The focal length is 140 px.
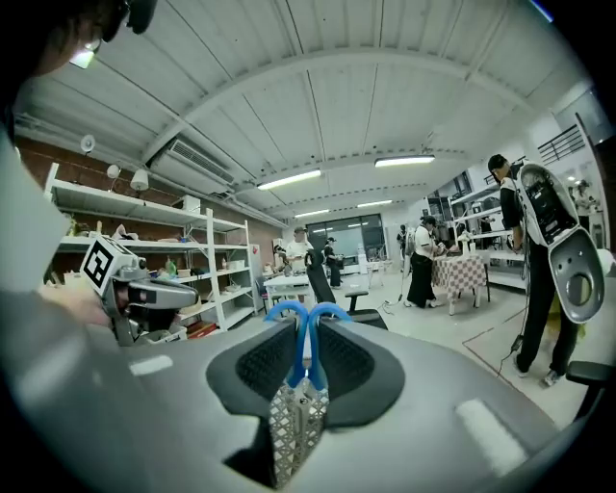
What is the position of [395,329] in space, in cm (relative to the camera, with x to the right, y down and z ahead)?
(115.9, 113.2, 162.9)

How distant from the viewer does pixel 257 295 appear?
2.938 meters

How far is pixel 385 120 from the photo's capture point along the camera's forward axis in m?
1.596

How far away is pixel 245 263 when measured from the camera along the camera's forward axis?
2907mm

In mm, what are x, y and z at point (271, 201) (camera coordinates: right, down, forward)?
(-1148, -1364, 4288)

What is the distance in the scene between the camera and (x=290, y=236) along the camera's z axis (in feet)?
17.477

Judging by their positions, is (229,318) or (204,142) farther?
(229,318)

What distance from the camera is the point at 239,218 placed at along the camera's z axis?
3751 millimetres

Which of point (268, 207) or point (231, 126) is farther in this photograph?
point (268, 207)

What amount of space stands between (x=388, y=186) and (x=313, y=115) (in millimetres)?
3462

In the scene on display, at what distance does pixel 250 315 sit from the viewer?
274.0 cm

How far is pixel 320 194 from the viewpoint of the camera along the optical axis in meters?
4.284

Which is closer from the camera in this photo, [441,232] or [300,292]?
[300,292]

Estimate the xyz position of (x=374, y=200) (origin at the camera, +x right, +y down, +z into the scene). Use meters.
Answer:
(2.187, -1.504, 4.469)

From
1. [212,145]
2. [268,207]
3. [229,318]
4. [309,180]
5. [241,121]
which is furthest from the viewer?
[268,207]

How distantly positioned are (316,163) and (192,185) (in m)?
2.324

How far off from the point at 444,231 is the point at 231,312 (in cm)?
835.6

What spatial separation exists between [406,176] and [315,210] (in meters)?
2.984

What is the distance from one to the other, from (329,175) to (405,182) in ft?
8.359

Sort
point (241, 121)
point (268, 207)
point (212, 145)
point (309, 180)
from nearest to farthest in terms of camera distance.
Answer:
point (241, 121)
point (212, 145)
point (309, 180)
point (268, 207)

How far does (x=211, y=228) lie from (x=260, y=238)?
274.3 cm

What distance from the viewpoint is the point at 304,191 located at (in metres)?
3.877

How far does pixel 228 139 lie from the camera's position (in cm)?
165.9
